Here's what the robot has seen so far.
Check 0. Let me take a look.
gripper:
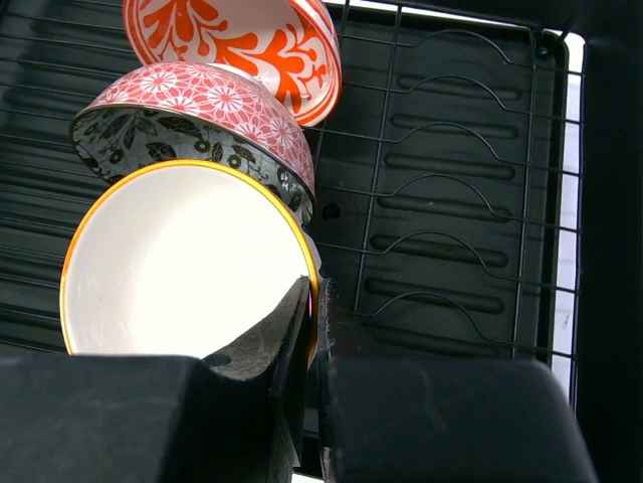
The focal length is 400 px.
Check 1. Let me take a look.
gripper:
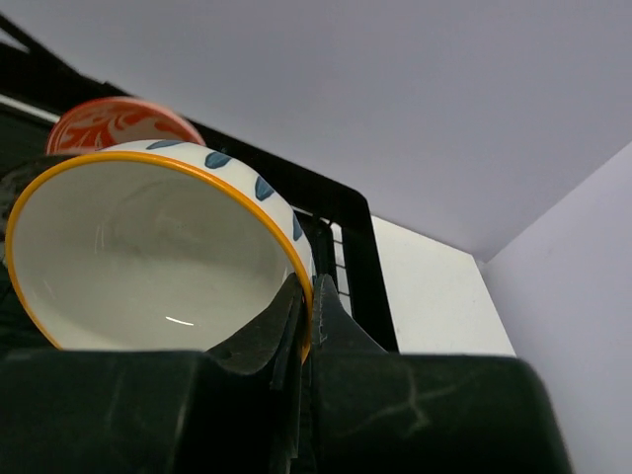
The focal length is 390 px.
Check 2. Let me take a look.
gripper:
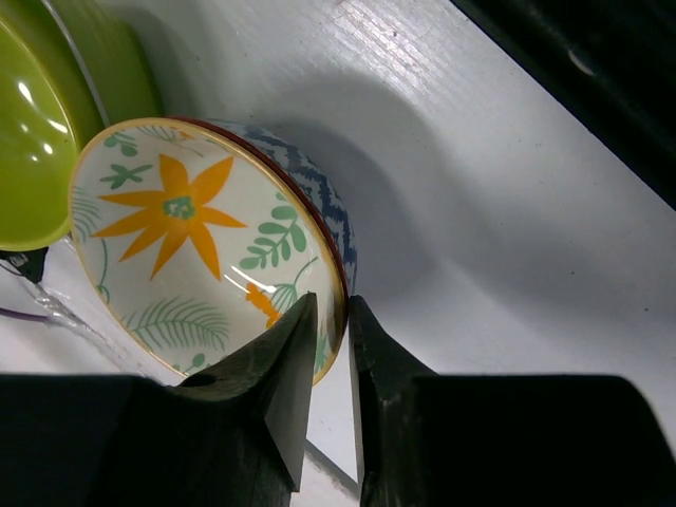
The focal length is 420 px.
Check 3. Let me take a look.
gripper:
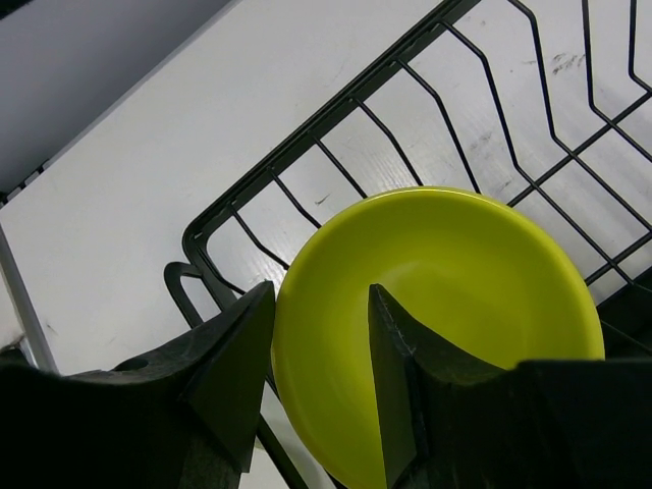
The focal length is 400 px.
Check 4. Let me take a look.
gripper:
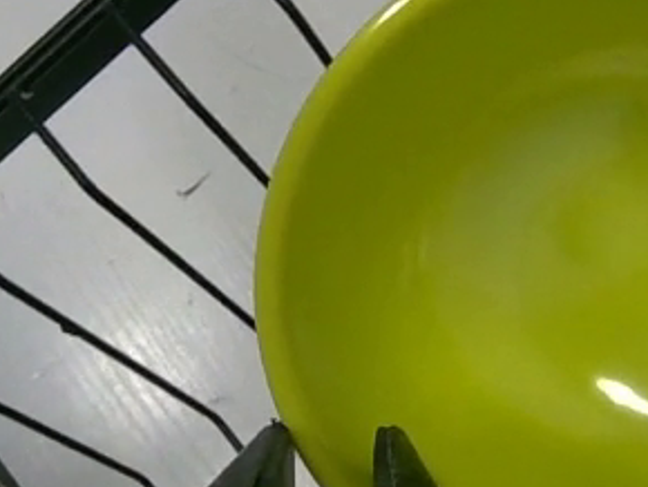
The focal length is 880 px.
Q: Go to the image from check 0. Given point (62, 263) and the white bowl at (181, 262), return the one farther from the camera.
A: point (62, 263)
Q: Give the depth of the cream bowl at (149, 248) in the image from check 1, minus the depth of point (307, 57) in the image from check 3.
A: -19.8 centimetres
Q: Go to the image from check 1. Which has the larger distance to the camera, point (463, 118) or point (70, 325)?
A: point (463, 118)
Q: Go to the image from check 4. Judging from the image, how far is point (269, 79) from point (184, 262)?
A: about 7.5 centimetres
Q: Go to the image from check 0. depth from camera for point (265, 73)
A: about 25.8 centimetres
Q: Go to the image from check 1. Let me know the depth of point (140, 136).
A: about 29.0 centimetres
